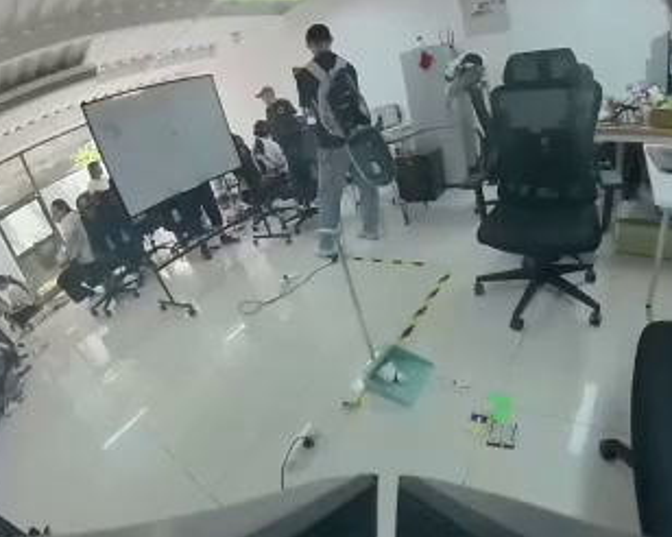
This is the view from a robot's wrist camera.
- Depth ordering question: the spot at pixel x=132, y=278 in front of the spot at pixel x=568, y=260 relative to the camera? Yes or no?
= no
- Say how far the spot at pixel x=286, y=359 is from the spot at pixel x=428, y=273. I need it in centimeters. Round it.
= 101
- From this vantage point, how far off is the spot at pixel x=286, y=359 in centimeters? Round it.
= 168
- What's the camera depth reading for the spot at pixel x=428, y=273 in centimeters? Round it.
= 202
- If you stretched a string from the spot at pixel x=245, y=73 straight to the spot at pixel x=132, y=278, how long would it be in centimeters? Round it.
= 374
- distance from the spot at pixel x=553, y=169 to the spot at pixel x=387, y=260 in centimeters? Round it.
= 128
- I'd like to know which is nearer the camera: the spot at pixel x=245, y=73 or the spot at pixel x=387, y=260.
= spot at pixel x=387, y=260
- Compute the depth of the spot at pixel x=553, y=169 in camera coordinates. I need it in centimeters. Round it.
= 134
